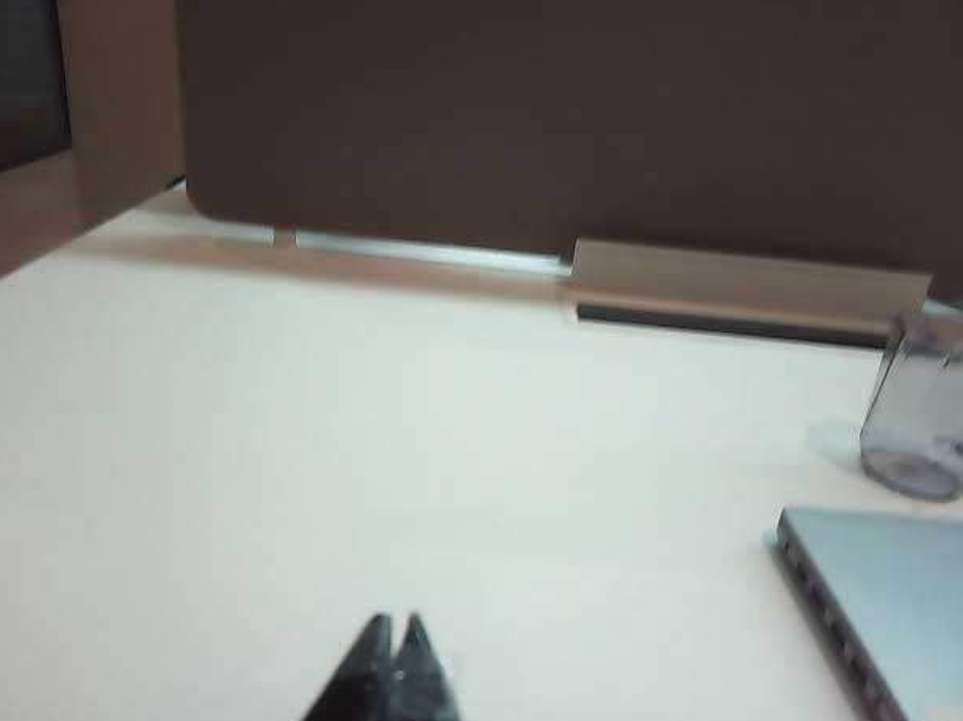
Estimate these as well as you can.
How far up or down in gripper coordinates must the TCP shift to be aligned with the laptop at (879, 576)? 18.5 centimeters down.
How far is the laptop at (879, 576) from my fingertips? 33.6 centimeters.
